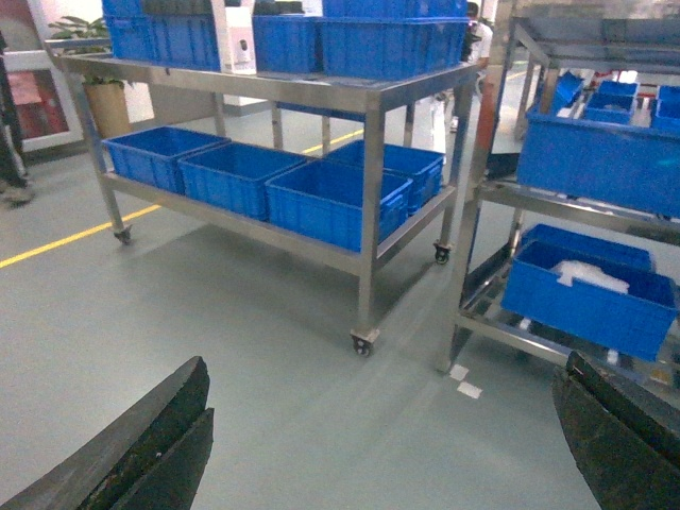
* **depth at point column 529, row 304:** 130 cm
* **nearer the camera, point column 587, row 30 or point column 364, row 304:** point column 587, row 30
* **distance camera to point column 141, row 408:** 8 cm
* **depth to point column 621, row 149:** 97 cm
